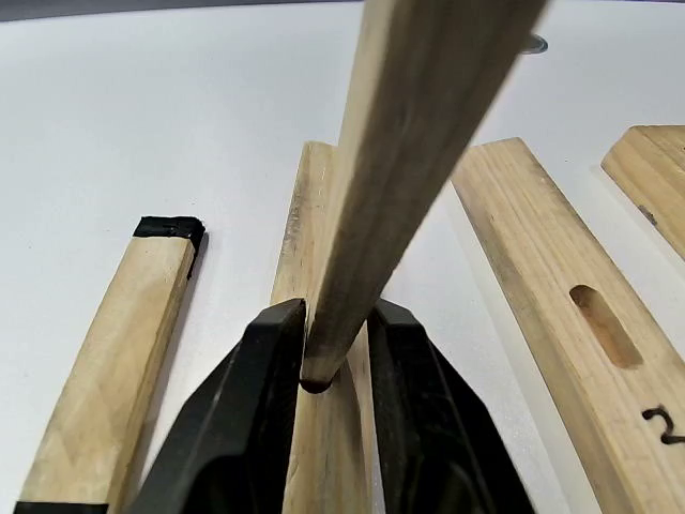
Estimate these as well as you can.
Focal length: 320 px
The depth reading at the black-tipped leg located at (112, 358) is 120 millimeters.
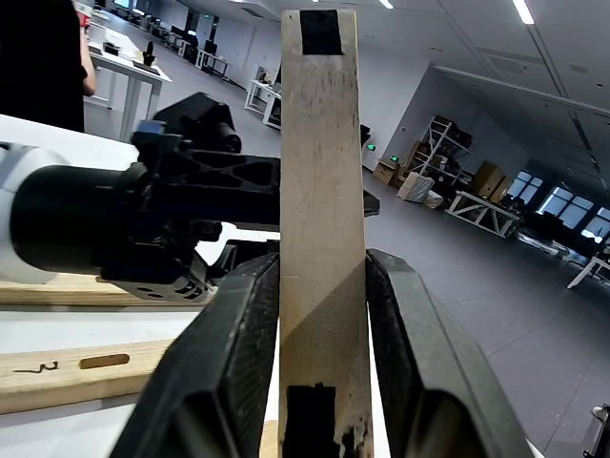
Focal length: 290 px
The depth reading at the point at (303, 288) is 94 millimeters.
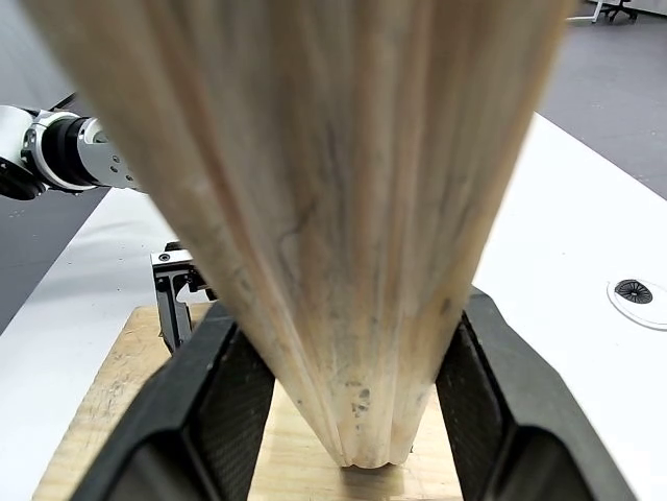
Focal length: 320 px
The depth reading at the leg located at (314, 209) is 48 millimeters.
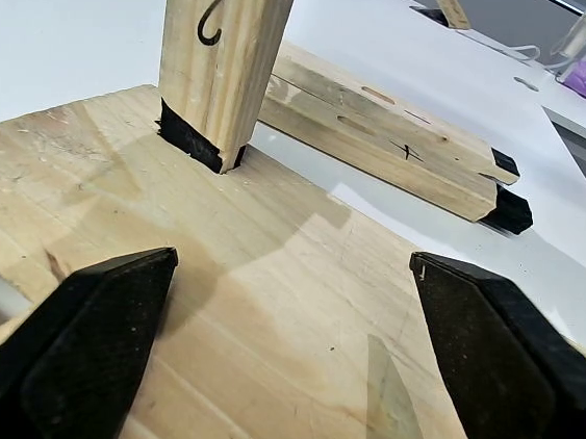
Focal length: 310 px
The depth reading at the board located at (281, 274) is 116 millimeters.
